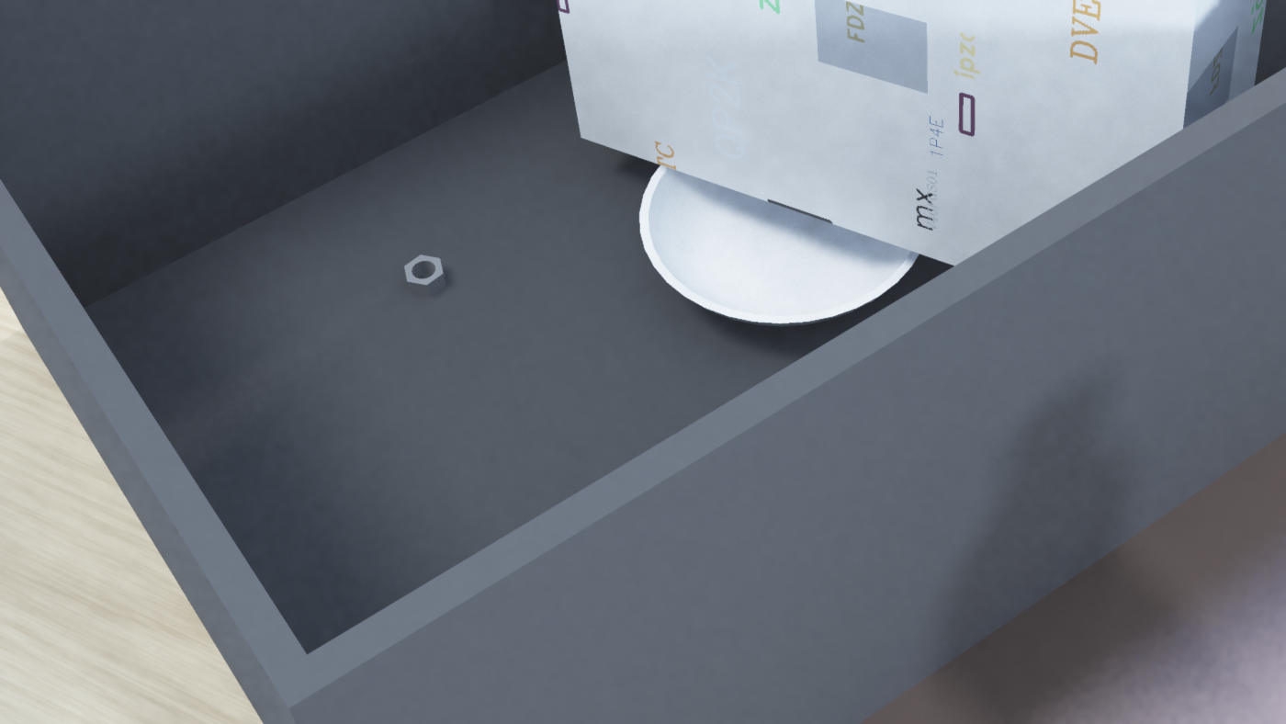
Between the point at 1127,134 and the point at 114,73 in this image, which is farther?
the point at 114,73

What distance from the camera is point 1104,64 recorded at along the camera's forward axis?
1.624 feet

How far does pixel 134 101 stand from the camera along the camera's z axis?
0.604 m

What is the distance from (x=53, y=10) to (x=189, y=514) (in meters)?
0.248

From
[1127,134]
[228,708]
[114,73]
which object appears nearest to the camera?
[1127,134]

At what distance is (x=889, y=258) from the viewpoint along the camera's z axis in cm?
61.8

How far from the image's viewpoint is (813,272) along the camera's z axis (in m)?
0.625

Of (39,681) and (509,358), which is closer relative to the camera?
(39,681)

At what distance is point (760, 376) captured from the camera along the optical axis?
604 millimetres

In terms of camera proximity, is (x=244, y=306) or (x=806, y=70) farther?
(x=244, y=306)

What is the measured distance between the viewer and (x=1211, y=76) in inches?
19.64

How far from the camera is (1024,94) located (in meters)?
0.518

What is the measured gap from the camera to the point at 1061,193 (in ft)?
1.752

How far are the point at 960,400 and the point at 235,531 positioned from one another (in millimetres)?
259

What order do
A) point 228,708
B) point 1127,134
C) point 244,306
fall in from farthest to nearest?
1. point 244,306
2. point 228,708
3. point 1127,134

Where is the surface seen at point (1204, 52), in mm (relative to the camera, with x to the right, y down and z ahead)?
(150, -83, 486)

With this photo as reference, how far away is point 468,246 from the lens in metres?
0.651

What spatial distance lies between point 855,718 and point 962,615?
43 mm

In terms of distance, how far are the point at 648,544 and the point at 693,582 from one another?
27 millimetres

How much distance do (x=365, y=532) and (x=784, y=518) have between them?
20.1cm

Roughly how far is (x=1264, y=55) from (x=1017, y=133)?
0.457 feet

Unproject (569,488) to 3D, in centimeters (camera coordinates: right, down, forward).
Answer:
(-2.4, 4.0, 58.2)

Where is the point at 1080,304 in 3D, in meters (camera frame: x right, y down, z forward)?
(0.105, -0.014, 0.435)
